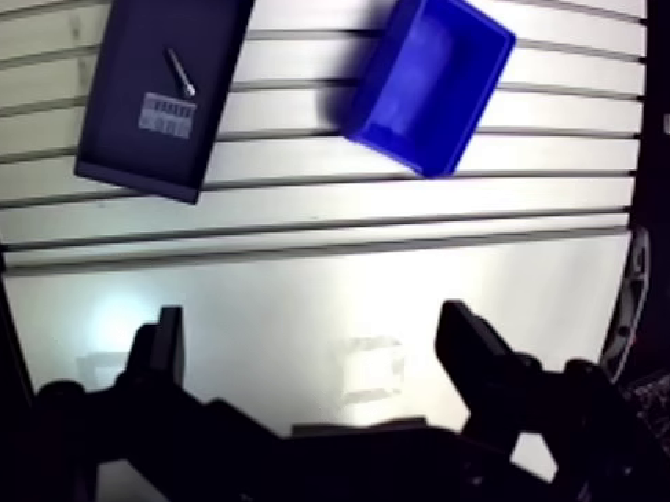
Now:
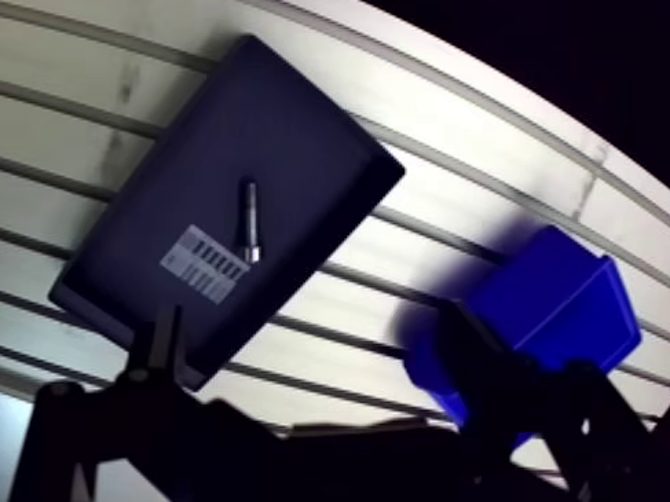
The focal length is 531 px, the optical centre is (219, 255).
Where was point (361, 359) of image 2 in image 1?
[309, 146]
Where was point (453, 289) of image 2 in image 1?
[351, 67]
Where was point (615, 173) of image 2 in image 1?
out of view
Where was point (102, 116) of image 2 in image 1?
[69, 52]
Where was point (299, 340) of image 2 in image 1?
[254, 146]
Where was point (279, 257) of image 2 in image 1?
[212, 89]
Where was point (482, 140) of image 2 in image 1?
out of view
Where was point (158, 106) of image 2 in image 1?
[94, 30]
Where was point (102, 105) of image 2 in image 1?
[65, 45]
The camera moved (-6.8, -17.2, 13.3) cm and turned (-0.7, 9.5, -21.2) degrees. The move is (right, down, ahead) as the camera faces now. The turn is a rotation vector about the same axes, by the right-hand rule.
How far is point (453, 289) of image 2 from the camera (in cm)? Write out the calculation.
Match in image 1: (351, 67)
Lens distortion: too large to triangulate
Estimated depth ≈ 37.2 cm
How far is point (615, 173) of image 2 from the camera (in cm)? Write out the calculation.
Match in image 1: out of view, so can't triangulate
Estimated depth ≈ 33.2 cm
